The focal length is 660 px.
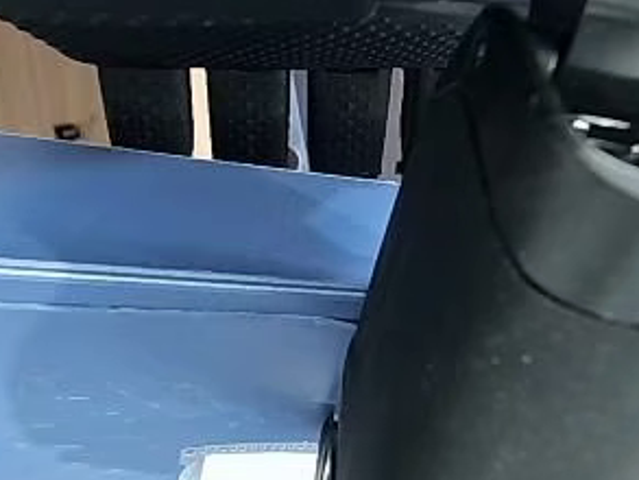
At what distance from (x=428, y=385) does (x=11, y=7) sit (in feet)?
0.19

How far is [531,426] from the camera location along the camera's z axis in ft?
0.23

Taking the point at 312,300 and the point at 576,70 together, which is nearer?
the point at 576,70

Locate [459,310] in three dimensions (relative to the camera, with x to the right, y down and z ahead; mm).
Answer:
(14, 7, 68)

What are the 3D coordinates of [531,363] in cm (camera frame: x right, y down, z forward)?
(2.1, 1.2, 6.7)

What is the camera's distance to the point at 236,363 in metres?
0.11

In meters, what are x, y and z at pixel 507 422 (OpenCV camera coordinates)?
(0.020, 0.019, 0.071)

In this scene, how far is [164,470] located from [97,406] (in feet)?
0.07

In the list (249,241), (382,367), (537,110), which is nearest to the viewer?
(537,110)

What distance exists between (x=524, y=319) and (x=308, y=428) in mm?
59

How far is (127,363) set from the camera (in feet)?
0.36

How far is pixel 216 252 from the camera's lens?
0.332 feet

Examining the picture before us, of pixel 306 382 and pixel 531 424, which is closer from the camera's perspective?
pixel 531 424

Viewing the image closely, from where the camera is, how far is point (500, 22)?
6.3 cm

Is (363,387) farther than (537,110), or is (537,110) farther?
(363,387)

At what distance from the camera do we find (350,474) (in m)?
0.09

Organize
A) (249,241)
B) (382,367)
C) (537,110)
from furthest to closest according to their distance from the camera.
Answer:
(249,241) > (382,367) > (537,110)

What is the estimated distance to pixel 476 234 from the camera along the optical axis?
0.211 ft

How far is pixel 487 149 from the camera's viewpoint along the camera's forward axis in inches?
2.44

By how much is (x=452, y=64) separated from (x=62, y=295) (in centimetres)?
6.5

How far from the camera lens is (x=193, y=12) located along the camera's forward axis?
67 mm

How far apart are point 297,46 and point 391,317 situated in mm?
39
